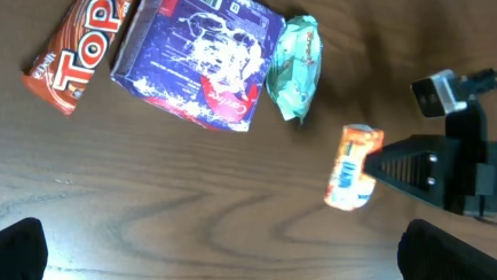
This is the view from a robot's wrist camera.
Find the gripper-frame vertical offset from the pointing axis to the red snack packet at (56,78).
down 39 mm
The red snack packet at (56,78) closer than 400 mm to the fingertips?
yes
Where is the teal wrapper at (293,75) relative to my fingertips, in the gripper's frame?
right 73 mm / down 66 mm / forward 288 mm
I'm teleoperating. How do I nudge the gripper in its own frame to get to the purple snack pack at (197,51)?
left 21 mm / down 24 mm / forward 235 mm
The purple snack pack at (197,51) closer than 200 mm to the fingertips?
no
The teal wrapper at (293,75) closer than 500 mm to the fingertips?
yes
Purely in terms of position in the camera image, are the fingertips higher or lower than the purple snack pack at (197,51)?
lower
